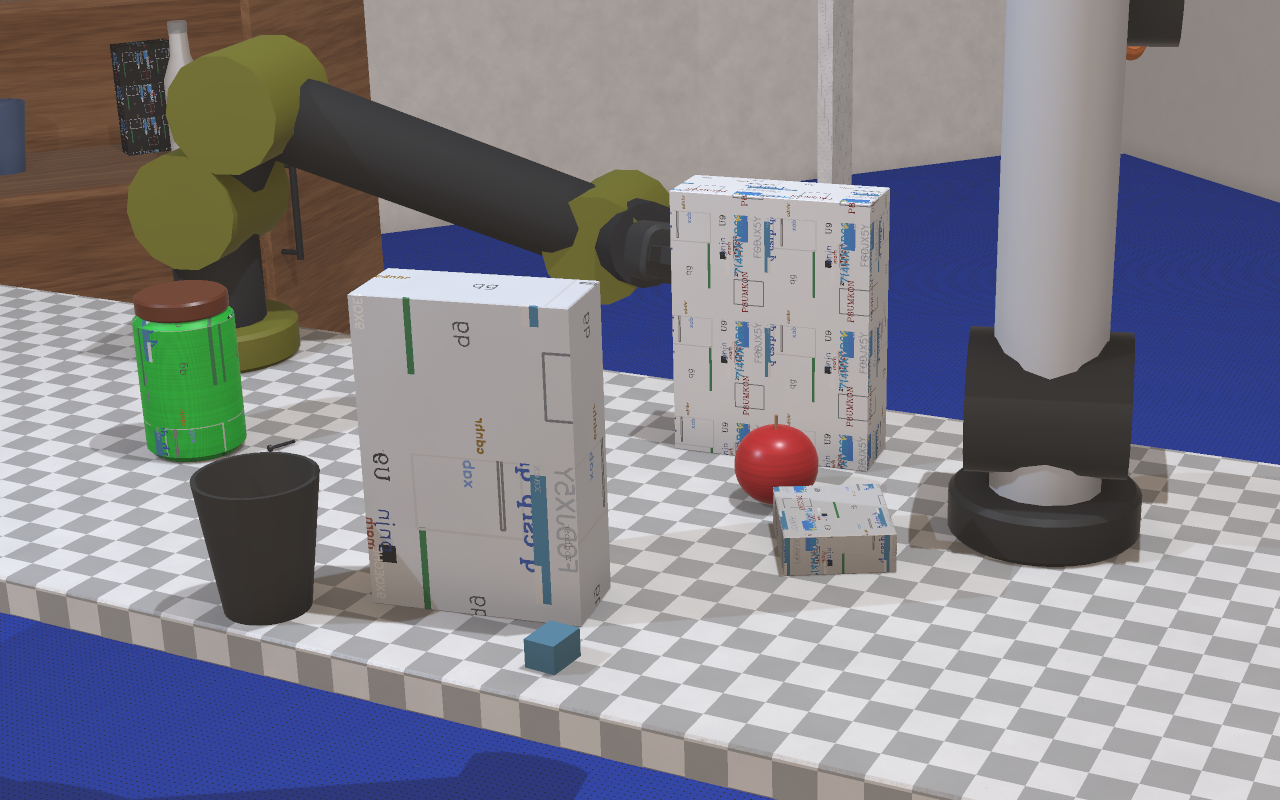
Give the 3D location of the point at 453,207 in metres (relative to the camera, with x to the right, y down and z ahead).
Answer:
(-0.171, -0.176, 1.757)

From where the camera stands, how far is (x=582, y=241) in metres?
1.793

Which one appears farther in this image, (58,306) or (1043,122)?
(58,306)

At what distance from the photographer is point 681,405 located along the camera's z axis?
1523 mm

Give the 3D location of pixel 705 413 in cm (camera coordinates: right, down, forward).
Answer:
(5.2, 1.1, 151.7)

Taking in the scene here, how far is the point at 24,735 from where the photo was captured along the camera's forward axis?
2582mm

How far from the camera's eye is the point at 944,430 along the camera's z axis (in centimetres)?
156.0

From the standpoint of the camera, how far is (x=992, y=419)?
4.253ft

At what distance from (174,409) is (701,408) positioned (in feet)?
1.369

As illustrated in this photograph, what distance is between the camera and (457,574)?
1257mm

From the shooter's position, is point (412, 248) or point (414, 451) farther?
point (412, 248)

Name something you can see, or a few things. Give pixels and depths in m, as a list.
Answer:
- block [552,647]: 1.175 m
- box [780,314]: 1.464 m

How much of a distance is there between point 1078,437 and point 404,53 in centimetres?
384.9

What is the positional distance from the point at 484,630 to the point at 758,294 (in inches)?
14.70

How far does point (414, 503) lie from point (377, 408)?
0.068 meters

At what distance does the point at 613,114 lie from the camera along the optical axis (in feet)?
17.028

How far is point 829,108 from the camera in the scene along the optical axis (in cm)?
412.1

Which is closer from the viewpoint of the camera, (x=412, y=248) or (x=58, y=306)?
(x=58, y=306)
